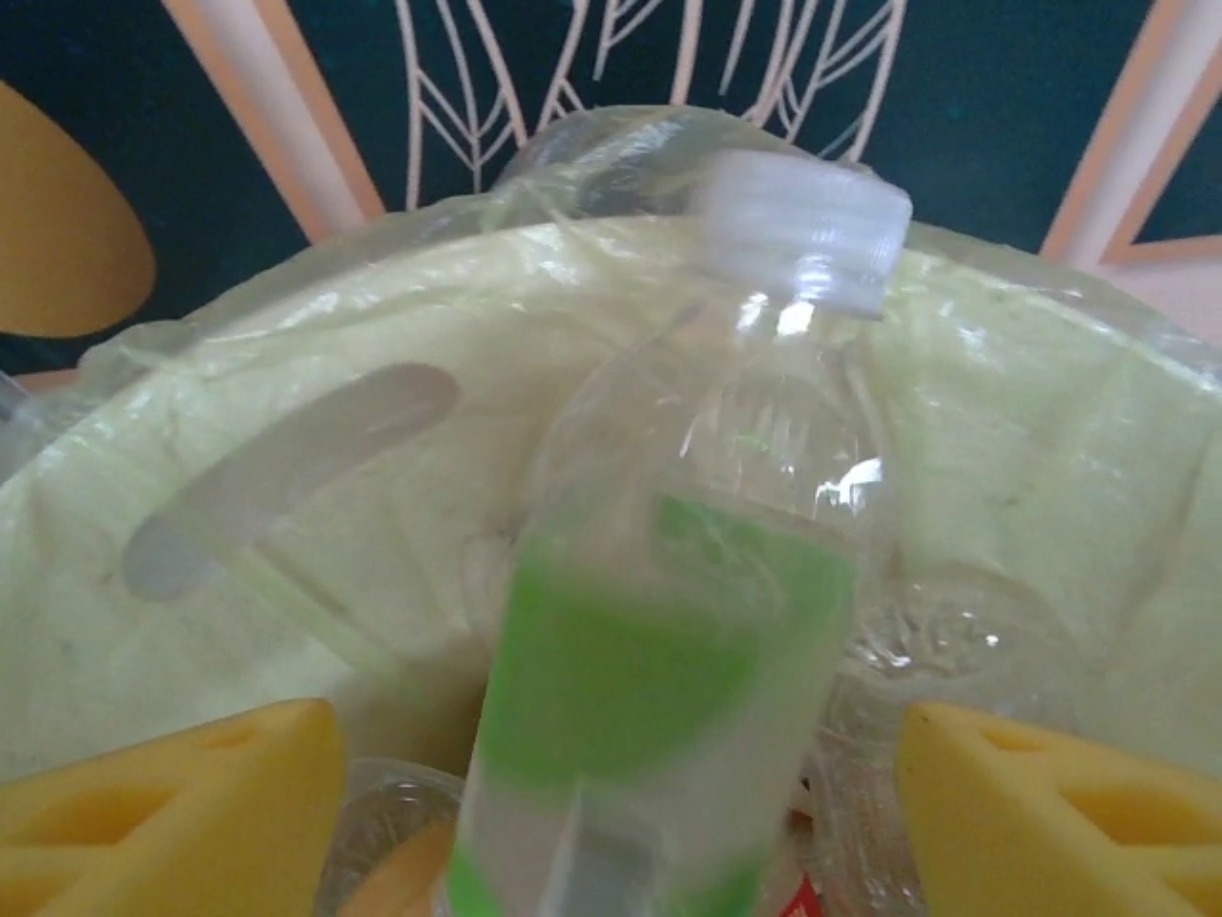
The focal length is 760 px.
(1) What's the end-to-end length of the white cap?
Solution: 4.0 centimeters.
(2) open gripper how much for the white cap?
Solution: 2.5 centimeters.
